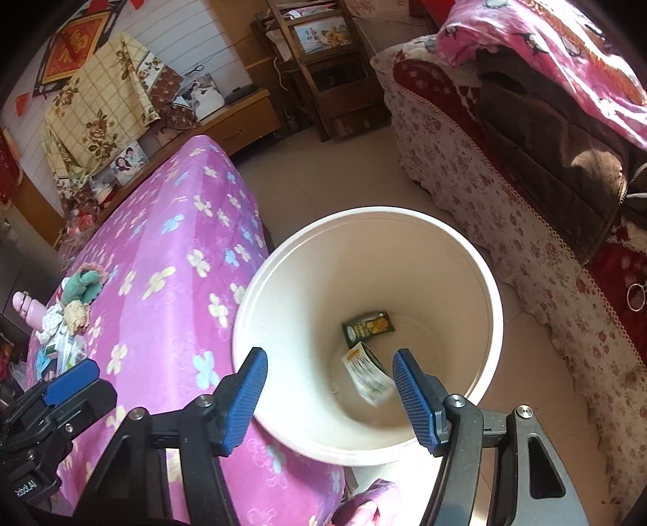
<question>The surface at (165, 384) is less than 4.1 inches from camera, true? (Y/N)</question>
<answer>N.</answer>
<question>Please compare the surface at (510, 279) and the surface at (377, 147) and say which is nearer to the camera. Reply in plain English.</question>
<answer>Of the surface at (377, 147) and the surface at (510, 279), the one nearer the lens is the surface at (510, 279).</answer>
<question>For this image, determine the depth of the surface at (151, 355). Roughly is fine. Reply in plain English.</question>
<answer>The surface at (151, 355) is at a depth of 6 inches.</answer>
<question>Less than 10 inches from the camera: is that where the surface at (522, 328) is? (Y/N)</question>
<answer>N.</answer>
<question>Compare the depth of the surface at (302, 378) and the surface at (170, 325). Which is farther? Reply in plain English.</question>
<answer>Checking the surface at (302, 378) against the surface at (170, 325), the farther from the camera turns out to be the surface at (302, 378).</answer>
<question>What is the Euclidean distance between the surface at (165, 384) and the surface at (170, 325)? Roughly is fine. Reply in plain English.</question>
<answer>Between the surface at (165, 384) and the surface at (170, 325), the distance is 2 inches.</answer>
